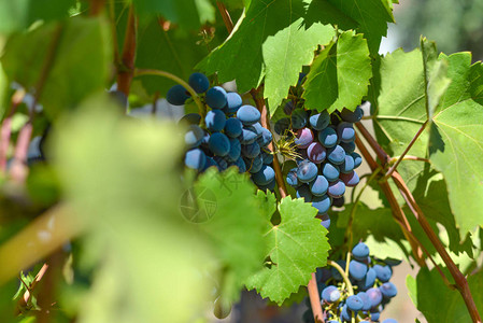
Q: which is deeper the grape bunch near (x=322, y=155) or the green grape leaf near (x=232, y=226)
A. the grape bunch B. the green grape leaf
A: A. the grape bunch
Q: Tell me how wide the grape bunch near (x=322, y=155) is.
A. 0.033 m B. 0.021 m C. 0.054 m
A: C. 0.054 m
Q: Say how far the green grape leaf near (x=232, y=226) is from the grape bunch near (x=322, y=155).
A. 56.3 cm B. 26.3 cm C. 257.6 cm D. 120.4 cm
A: B. 26.3 cm
